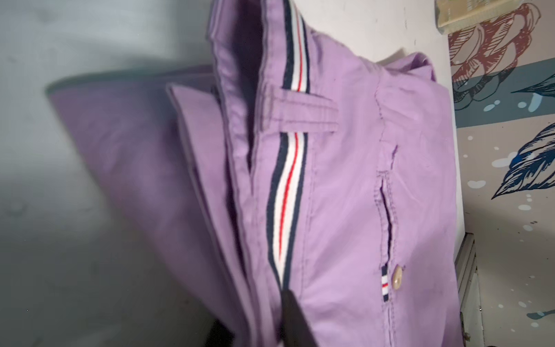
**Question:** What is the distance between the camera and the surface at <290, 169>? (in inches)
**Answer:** approx. 3.2 inches

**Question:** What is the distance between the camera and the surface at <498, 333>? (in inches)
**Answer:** approx. 21.1 inches

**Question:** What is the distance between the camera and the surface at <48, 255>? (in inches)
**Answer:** approx. 2.2 inches

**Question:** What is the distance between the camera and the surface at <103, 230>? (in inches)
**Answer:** approx. 2.5 inches

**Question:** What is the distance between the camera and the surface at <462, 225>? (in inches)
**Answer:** approx. 19.3 inches

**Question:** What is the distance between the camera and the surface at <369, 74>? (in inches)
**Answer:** approx. 6.0 inches

